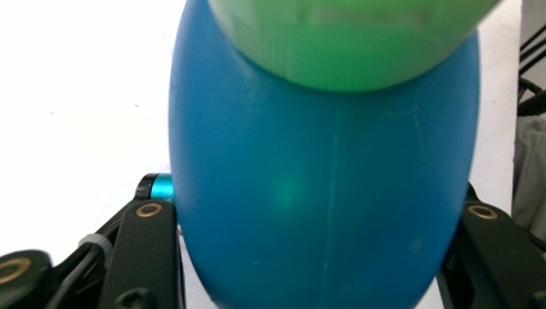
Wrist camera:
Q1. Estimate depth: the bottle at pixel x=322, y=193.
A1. 55 millimetres

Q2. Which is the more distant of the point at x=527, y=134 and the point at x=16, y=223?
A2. The point at x=527, y=134

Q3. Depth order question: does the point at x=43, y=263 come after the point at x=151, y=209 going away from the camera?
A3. No

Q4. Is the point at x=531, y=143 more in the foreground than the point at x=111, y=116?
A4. No

